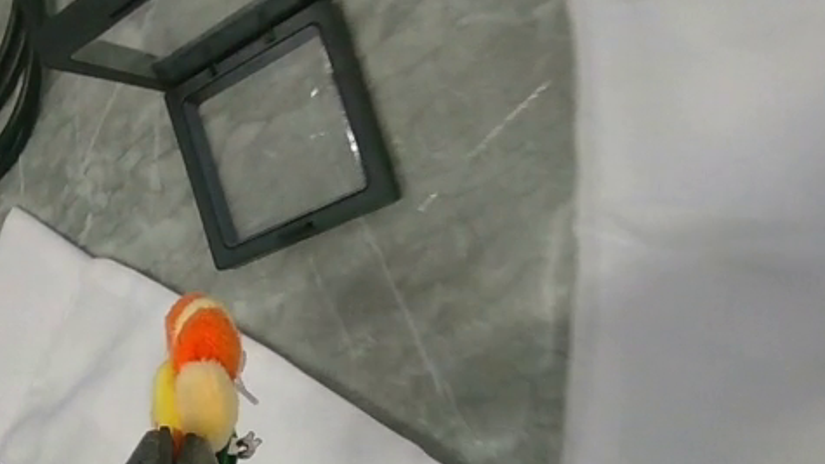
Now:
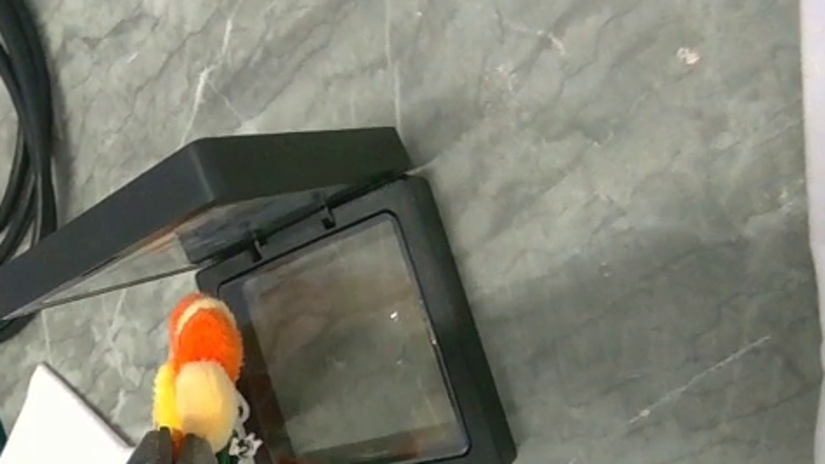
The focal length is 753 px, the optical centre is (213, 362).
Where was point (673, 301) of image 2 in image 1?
[495, 67]
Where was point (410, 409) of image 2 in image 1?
[325, 176]
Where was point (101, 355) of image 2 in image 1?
[72, 188]
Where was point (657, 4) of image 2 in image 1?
out of view
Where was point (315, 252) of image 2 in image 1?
[257, 71]
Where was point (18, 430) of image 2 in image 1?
out of view
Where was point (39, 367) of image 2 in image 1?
[12, 210]
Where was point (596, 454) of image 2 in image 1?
[451, 182]
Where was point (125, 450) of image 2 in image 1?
[91, 261]
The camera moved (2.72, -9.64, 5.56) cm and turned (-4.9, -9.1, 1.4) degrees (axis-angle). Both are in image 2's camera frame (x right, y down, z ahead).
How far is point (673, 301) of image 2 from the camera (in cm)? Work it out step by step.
In image 1: (495, 67)
Lens distortion: small
Corrected for the turn = (495, 67) rotated by (4.9, 9.1, -1.4) degrees = (647, -47)
Disparity in y = -47 - 301 = -348 px
Pixels from centre = -47 - 362 = -409 px
Depth = (focal length * move down - pixels from centre * move ahead) / disparity = (753 * (-9.64) - (-409) * 5.56) / (-348) = (-7258.92 - (-2274.04)) / (-348) = -4984.88 / (-348) = 14.3 cm
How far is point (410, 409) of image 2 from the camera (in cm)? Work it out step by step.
In image 1: (325, 176)
Lens distortion: small
Corrected for the turn = (325, 176) rotated by (4.9, 9.1, -1.4) degrees = (450, 93)
Disparity in y = 93 - 409 = -316 px
Pixels from centre = 93 - 362 = -269 px
Depth = (focal length * move down - pixels from centre * move ahead) / disparity = (753 * (-9.64) - (-269) * 5.56) / (-316) = (-7258.92 - (-1495.64)) / (-316) = -5763.28 / (-316) = 18.2 cm
